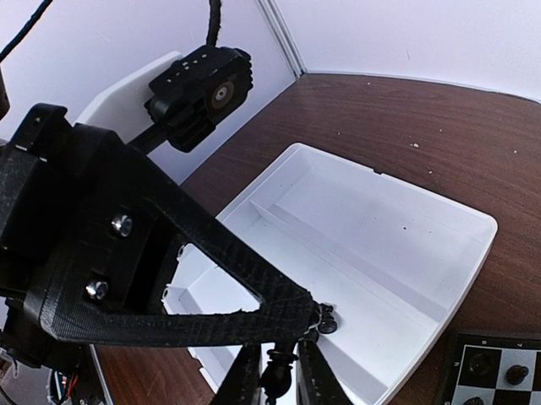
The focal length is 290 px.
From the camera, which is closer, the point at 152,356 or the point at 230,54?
the point at 230,54

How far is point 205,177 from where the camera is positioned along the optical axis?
0.521m

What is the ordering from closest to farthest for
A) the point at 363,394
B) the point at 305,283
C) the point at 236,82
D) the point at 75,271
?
the point at 75,271
the point at 236,82
the point at 363,394
the point at 305,283

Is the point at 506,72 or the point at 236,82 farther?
the point at 506,72

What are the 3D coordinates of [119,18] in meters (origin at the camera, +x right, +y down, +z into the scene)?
(-0.290, -0.341, 0.406)

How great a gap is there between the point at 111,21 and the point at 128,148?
514 millimetres

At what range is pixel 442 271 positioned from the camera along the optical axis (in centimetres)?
22.9

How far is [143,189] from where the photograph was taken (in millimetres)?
81

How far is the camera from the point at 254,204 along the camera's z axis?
0.367 meters

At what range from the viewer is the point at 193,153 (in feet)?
1.885

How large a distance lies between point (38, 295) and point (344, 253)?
0.273 metres

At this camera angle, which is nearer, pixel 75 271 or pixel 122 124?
pixel 75 271

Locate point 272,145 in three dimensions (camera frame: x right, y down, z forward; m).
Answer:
(-0.004, -0.095, 0.494)

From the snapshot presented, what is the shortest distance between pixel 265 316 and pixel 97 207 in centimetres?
6.0

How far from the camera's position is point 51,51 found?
34.7 centimetres

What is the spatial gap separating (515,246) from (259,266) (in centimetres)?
26.7

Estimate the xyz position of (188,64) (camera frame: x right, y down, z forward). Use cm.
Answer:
(-3.9, -6.2, 11.7)

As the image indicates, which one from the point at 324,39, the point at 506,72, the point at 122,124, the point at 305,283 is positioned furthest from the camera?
the point at 324,39

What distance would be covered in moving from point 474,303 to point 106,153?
0.912 feet

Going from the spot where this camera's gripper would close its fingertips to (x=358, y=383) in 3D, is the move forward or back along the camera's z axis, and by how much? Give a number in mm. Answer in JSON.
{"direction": "forward", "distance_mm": 107}

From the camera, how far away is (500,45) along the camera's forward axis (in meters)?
0.302

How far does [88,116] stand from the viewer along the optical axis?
98 millimetres

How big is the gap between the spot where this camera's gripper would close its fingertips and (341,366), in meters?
0.162

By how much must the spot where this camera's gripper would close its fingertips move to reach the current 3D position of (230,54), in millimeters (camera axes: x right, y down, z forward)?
(-22, -122, 28)

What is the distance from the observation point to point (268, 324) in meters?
0.079

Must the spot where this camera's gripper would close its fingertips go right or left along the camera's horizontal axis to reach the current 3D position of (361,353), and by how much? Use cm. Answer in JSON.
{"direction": "right", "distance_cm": 7.3}

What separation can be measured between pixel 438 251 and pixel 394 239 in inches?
1.91
